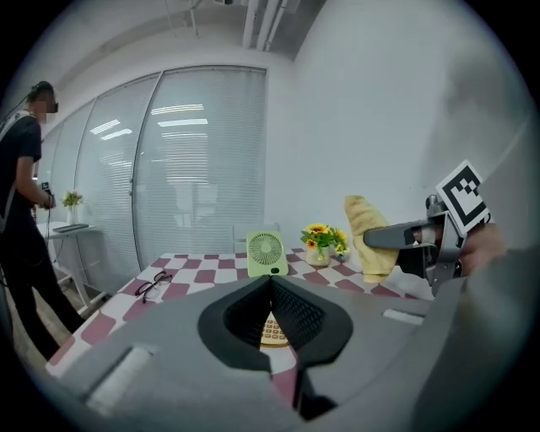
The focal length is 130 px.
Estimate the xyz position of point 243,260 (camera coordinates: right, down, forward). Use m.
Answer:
(-0.110, 0.190, 0.503)

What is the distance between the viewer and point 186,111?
2.528 feet

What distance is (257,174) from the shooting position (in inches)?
37.55

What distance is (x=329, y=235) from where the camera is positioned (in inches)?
17.93

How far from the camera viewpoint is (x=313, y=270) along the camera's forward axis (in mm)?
431

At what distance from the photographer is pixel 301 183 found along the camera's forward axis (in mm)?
911

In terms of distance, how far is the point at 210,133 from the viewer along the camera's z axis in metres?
0.842

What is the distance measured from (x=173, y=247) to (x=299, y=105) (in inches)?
62.38

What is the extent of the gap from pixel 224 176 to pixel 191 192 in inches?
11.03

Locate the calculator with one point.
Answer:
(272, 332)

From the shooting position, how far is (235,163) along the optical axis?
90.9 cm

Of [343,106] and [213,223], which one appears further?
[213,223]

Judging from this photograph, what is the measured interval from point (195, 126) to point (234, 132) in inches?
12.97

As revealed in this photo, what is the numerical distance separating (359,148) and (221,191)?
2.878 feet

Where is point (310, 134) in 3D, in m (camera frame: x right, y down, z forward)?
(0.285, -0.557, 0.781)

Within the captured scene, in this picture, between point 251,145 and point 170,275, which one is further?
point 251,145

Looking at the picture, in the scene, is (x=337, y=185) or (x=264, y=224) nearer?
(x=337, y=185)

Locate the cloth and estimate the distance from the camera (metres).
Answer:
(359,214), 0.180 metres

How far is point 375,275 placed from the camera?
5.88 inches
